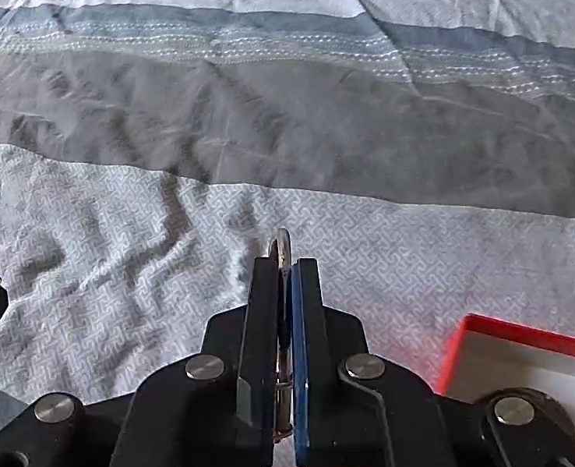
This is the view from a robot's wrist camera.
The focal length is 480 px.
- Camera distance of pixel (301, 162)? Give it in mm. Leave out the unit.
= 334
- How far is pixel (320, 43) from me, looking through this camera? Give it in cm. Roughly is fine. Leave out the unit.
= 43
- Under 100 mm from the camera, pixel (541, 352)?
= No
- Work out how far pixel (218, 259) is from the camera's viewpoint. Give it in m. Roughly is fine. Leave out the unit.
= 0.29
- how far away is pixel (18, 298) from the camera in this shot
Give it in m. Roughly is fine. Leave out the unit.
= 0.27
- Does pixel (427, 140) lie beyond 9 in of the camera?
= Yes
